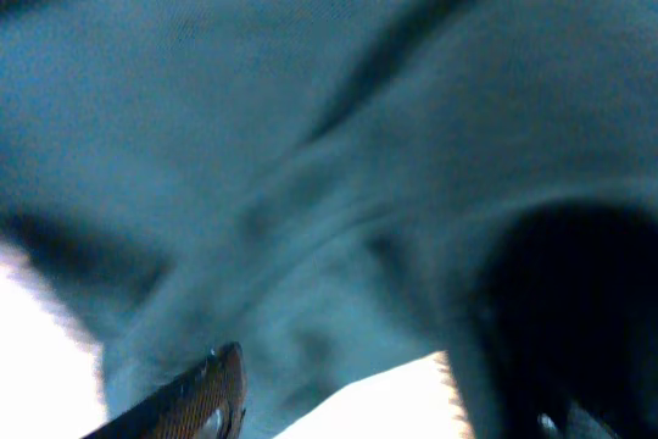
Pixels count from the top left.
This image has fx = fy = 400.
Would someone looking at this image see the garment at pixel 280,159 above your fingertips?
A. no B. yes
B.
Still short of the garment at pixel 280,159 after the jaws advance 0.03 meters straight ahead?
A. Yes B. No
A.
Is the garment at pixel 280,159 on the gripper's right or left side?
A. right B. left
B.
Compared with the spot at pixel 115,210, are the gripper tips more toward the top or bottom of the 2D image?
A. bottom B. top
A.
